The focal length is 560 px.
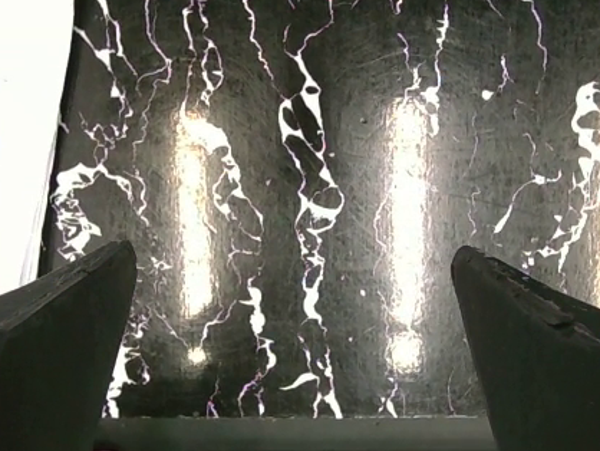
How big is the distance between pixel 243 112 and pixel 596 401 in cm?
25.5

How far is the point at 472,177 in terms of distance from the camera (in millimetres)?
316

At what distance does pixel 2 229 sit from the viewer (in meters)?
0.32

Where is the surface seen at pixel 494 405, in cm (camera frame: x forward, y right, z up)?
(12.4, 4.2, -3.9)

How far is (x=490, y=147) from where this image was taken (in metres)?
0.31

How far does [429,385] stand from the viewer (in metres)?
0.35

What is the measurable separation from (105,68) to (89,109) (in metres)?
0.03

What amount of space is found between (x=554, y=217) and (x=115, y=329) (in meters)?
0.27

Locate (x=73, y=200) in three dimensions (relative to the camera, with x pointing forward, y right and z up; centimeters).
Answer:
(32.2, -13.0, 1.5)

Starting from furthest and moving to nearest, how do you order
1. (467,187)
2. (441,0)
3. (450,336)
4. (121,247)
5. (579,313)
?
(450,336)
(467,187)
(441,0)
(121,247)
(579,313)

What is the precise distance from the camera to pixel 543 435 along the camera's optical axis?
0.10 metres

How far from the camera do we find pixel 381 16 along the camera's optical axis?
0.30 meters

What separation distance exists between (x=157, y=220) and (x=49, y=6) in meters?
0.13

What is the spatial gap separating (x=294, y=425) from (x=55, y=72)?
0.25m

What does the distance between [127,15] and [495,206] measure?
232 millimetres

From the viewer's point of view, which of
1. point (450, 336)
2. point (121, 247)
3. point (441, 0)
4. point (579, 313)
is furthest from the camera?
point (450, 336)

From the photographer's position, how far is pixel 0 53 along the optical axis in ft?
0.98

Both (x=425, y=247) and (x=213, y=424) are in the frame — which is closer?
(x=425, y=247)

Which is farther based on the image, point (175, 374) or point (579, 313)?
point (175, 374)

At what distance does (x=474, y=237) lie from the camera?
325 mm

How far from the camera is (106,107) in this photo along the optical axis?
30.9 centimetres

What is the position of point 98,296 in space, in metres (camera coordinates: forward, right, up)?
(0.124, -0.044, -0.015)

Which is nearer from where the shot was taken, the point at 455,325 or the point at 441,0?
the point at 441,0
